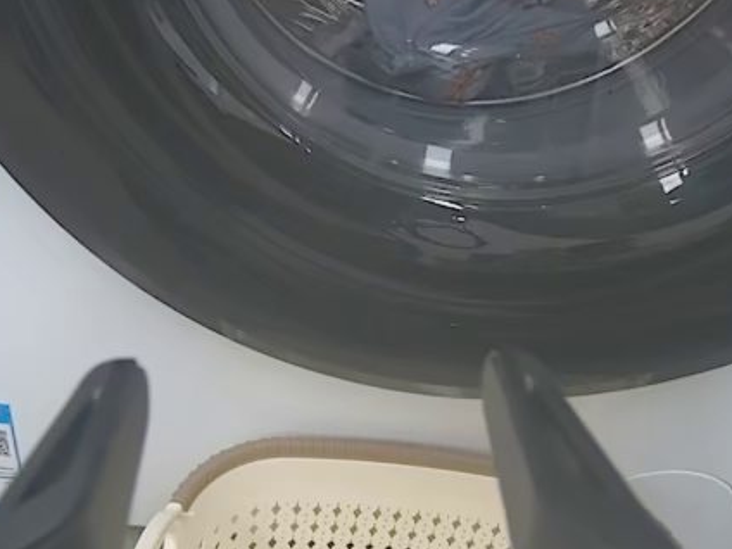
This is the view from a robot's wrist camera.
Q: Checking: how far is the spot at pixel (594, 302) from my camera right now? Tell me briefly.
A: The z-distance from the camera to the spot at pixel (594, 302) is 37.3 centimeters.
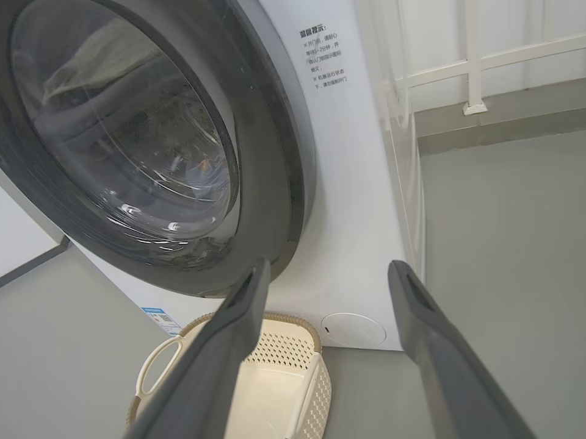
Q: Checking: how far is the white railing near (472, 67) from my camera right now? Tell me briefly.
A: The z-distance from the camera to the white railing near (472, 67) is 83.8 centimeters.
